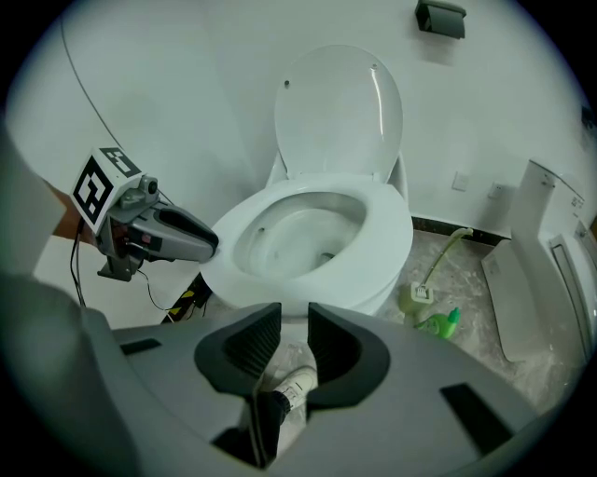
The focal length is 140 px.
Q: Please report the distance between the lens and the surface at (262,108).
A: 60.0 cm
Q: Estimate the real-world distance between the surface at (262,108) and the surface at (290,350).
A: 116.1 cm
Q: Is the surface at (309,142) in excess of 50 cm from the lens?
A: No
